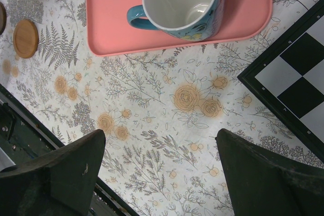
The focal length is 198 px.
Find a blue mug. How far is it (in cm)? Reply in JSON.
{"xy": [181, 15], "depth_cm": 27.9}
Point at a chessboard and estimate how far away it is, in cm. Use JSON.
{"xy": [313, 88], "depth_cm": 22.3}
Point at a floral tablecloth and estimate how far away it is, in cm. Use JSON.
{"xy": [158, 102], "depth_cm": 33.2}
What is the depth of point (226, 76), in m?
0.28
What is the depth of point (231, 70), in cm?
27.9
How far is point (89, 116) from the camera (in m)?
0.40
